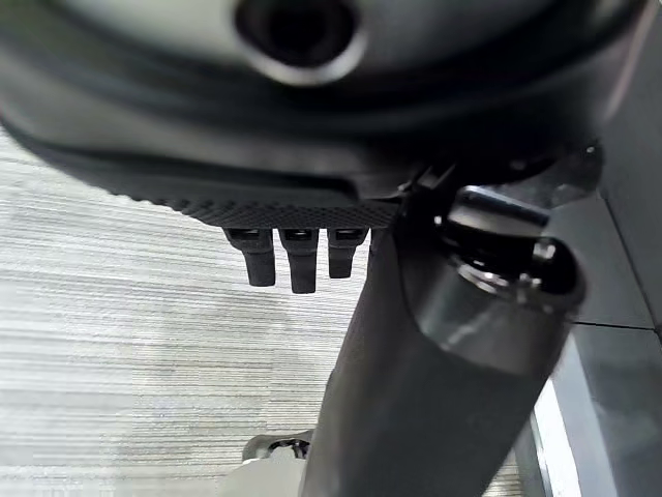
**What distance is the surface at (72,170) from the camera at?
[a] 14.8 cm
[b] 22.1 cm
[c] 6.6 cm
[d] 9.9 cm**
c

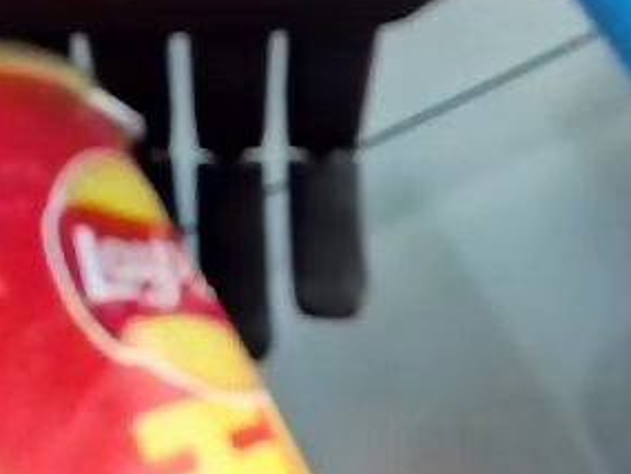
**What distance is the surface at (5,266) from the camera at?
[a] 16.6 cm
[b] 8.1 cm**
b

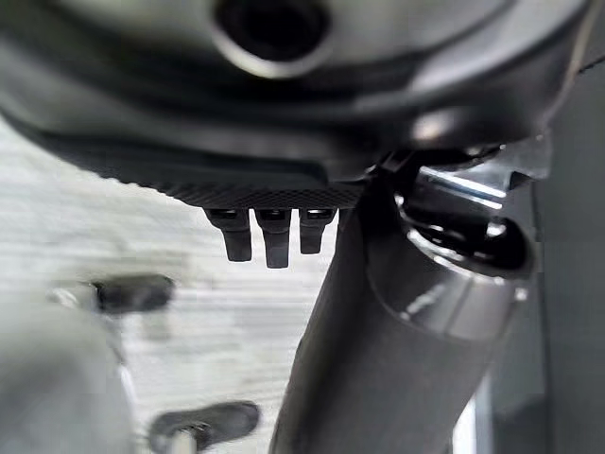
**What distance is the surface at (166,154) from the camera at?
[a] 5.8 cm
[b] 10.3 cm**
a

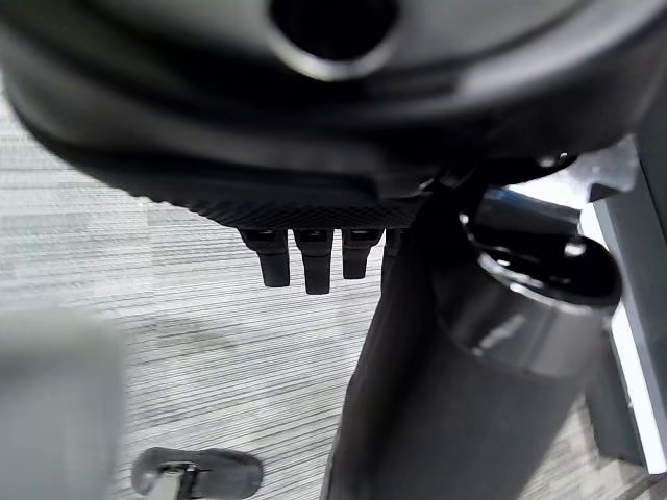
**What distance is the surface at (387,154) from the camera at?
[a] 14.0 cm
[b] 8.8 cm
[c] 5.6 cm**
c

